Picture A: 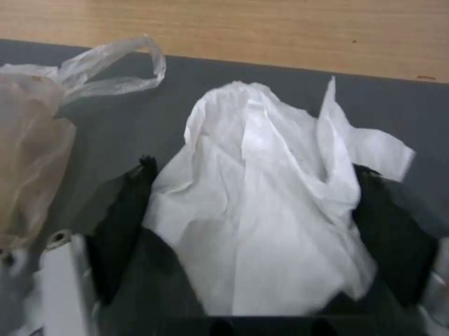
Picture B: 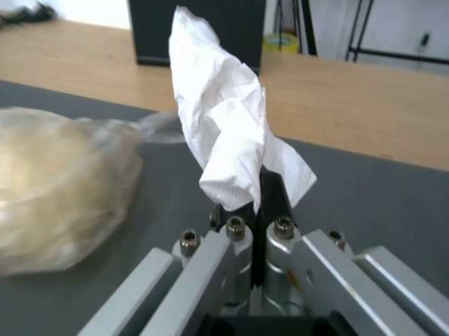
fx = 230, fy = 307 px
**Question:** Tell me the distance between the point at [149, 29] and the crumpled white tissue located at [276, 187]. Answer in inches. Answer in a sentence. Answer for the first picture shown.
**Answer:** Taking depth into account, the point at [149, 29] and the crumpled white tissue located at [276, 187] are 6.8 inches apart.

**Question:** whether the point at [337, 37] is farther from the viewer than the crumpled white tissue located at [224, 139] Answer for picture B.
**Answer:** Yes.

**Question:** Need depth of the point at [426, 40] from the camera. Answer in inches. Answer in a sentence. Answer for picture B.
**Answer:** Relative to the camera, the point at [426, 40] sits at a depth of 89.3 inches.

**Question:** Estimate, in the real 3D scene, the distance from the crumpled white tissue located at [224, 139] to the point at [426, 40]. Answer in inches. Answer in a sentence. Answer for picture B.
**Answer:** As the crow flies, the crumpled white tissue located at [224, 139] to the point at [426, 40] is 122.0 inches.

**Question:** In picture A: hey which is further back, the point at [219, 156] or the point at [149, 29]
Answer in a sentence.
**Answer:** In terms of distance to the camera, between the point at [219, 156] and the point at [149, 29] the larger belongs to the point at [149, 29].

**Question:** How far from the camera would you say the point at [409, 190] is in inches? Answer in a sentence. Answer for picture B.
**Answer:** The distance from the camera to the point at [409, 190] is 8.3 inches.

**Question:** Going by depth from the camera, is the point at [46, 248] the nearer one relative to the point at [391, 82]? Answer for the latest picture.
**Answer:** Yes.

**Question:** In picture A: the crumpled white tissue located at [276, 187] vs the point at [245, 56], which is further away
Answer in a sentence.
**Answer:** Between the crumpled white tissue located at [276, 187] and the point at [245, 56], the greater distance from the camera belongs to the point at [245, 56].

